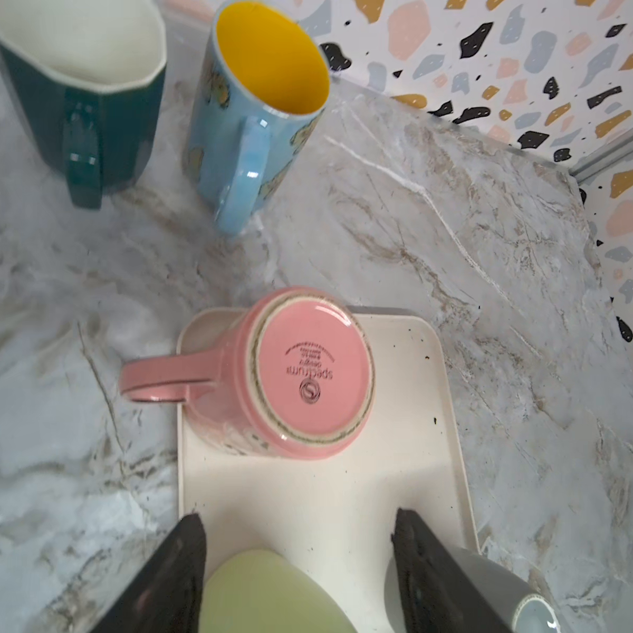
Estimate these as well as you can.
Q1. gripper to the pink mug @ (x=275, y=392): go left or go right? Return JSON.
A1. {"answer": "left"}

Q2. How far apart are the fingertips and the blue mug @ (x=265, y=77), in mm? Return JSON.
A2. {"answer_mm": 297}

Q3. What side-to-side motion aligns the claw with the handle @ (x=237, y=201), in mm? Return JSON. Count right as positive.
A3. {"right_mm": -40}

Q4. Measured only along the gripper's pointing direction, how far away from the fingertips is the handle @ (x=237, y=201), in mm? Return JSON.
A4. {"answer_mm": 184}

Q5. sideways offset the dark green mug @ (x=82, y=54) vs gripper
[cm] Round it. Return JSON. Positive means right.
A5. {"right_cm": -14}

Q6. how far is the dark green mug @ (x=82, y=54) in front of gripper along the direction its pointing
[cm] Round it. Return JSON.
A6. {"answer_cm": 21}

